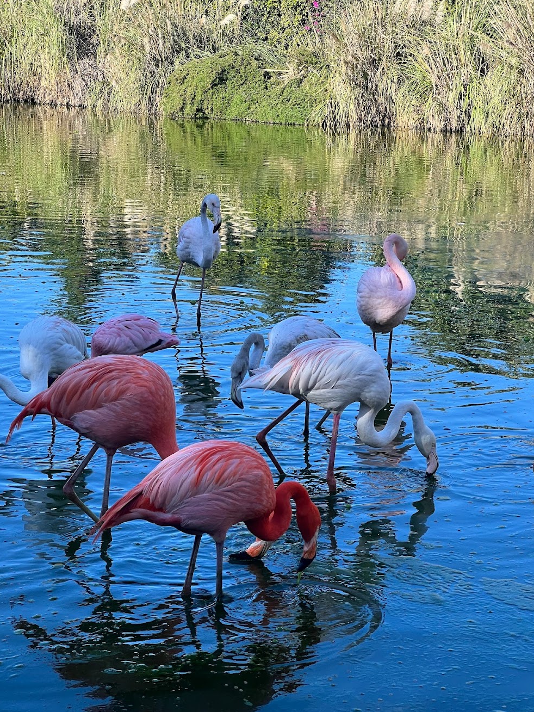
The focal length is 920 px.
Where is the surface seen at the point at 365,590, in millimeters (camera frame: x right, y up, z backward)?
(419, -994, -3914)

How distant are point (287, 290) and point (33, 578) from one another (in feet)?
18.0

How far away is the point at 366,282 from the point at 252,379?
1984 millimetres

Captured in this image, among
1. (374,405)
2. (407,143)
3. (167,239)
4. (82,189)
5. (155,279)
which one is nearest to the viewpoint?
(374,405)

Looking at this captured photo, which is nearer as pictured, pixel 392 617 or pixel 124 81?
pixel 392 617

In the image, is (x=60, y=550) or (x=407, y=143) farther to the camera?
(x=407, y=143)

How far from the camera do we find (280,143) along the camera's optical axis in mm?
21853

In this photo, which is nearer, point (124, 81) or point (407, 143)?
point (407, 143)

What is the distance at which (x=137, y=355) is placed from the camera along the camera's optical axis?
5844mm

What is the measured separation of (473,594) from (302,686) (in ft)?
3.25

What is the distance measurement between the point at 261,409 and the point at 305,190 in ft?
32.1

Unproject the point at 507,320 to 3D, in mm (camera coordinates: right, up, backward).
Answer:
(2113, 316, -8126)

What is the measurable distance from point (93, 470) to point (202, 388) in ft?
4.90

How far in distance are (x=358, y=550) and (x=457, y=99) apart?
63.2 ft

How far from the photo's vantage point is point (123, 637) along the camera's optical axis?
11.5ft

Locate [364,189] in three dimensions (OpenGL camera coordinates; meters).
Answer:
(1.63, 2.81, -15.55)

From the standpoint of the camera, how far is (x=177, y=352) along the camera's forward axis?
7.27 metres

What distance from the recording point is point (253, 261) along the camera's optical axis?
10.3 meters

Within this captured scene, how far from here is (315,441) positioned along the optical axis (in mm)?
5737

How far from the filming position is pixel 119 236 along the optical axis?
1149 centimetres

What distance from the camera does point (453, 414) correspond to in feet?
19.5

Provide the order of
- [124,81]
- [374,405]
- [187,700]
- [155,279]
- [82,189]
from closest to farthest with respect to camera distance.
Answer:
1. [187,700]
2. [374,405]
3. [155,279]
4. [82,189]
5. [124,81]

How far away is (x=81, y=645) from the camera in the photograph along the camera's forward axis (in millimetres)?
3441
